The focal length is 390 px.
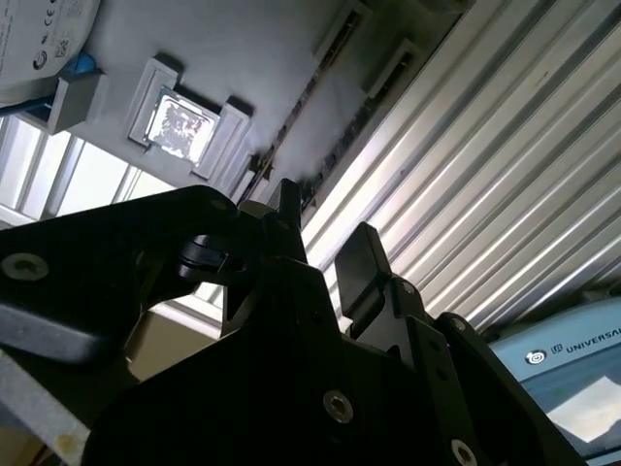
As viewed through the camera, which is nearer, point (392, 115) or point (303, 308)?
point (303, 308)

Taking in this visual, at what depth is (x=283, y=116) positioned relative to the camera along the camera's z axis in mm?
242

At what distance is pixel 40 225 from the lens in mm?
73

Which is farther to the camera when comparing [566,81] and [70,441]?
[566,81]

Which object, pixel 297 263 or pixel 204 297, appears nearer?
pixel 297 263

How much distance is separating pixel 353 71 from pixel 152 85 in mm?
119

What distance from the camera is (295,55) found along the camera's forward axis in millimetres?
224

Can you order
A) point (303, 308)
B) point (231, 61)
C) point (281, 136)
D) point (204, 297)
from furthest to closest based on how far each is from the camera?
point (204, 297) > point (281, 136) > point (231, 61) > point (303, 308)

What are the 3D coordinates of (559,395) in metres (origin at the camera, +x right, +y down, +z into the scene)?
(0.231, 0.151, 0.351)

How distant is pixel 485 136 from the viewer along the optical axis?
0.26 m

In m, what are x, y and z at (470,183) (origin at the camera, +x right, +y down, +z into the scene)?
(0.116, -0.036, 0.276)

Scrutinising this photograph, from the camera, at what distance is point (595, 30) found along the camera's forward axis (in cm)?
22.7

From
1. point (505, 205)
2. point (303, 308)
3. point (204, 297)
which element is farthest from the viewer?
point (204, 297)

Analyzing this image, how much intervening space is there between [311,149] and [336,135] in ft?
0.06

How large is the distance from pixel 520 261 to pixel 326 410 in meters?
0.30

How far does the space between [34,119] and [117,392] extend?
0.20 m

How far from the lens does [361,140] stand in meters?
0.25

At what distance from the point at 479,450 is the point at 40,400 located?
0.07 meters

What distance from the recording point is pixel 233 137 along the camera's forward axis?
241 mm

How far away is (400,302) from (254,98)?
174 millimetres

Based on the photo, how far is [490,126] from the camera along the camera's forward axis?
256 mm

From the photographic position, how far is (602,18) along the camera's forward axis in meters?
0.22

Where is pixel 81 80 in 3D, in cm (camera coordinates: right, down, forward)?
(-12.5, -8.4, 20.8)
